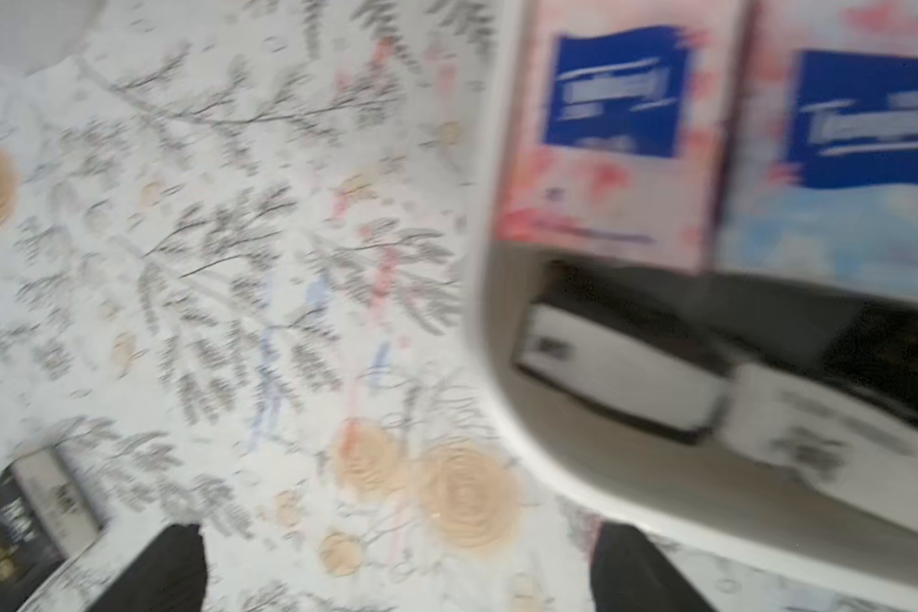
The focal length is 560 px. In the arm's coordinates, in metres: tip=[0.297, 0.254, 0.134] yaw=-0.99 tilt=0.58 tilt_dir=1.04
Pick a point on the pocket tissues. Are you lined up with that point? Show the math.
Pocket tissues: at (883, 113)
Going straight down, the gripper lands at: (490, 395)
Gap right in the image ≈ 0.093 m
Gap up in the image ≈ 0.076 m
Image right, in the arm's axes = (cos(yaw), sin(yaw)) = (cos(-0.99), sin(-0.99)) = (0.549, -0.836)
Image up, in the arm's axes = (-sin(yaw), cos(yaw)) = (0.836, 0.549)
Move = gap right × image right + gap up × image up = 0.093 × (0.549, -0.836) + 0.076 × (0.836, 0.549) = (0.115, -0.036) m
Goal = tip + move = (0.297, 0.254) + (0.115, -0.036) = (0.412, 0.218) m
Length of the move = √(0.115² + (-0.036)²) = 0.121 m
Lined up (within 0.02 m)? 0.121 ≥ 0.02, so no
